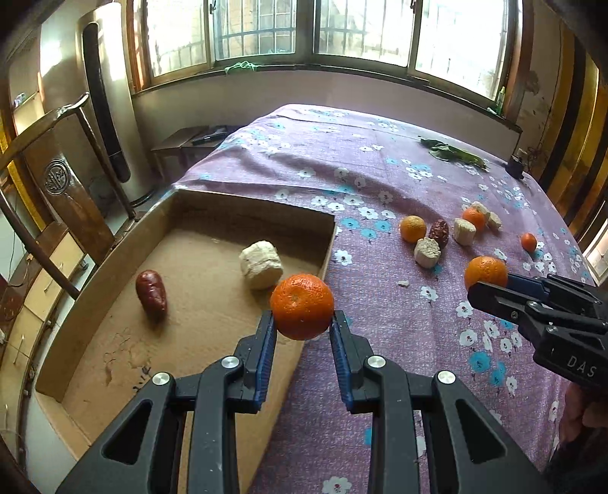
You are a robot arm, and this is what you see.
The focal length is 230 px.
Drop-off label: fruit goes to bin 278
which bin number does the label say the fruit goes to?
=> The label says bin 278.
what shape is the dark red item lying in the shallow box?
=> It's an elongated oval.
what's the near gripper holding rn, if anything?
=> an orange citrus fruit
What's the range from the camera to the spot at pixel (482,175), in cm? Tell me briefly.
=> Maybe 41.6 cm.
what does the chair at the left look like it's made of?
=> The chair looks like it's made of dark wood.
